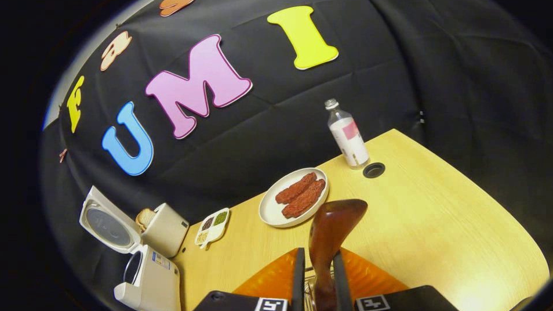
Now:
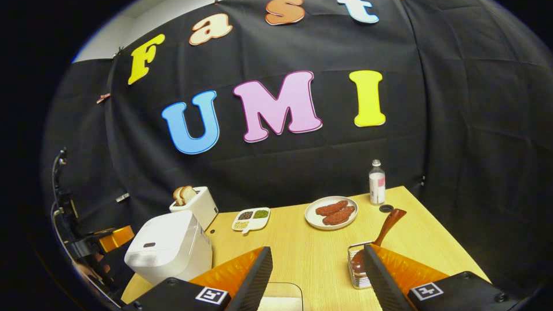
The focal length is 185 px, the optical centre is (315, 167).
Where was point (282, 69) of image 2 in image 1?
[185, 46]
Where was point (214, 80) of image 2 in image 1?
[128, 91]
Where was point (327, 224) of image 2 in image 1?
[289, 217]
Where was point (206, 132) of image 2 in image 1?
[141, 146]
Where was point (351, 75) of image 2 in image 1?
[270, 18]
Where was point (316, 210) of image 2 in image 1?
[276, 198]
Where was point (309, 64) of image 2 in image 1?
[215, 28]
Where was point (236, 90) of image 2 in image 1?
[148, 90]
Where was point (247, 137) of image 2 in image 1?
[177, 134]
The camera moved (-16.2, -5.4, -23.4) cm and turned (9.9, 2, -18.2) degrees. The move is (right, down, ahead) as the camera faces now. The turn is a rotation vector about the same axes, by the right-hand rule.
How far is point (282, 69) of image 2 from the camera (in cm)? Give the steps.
In image 1: (185, 46)
Lens distortion: too large to triangulate
Estimated depth ≈ 69.6 cm
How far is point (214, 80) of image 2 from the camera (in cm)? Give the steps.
In image 1: (128, 91)
Lens distortion: too large to triangulate
Estimated depth ≈ 66.5 cm
